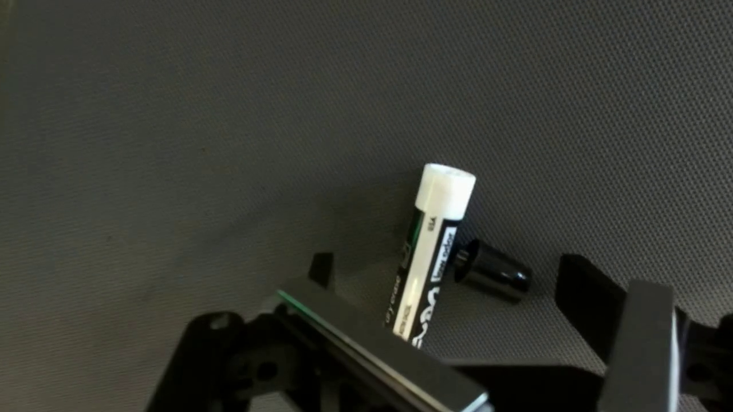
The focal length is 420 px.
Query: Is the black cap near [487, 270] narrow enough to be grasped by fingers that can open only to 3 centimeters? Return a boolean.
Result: true
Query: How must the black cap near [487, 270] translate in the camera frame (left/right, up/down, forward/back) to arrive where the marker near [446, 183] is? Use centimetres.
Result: left 1.9 centimeters; up 3.2 centimeters; back 2.1 centimeters
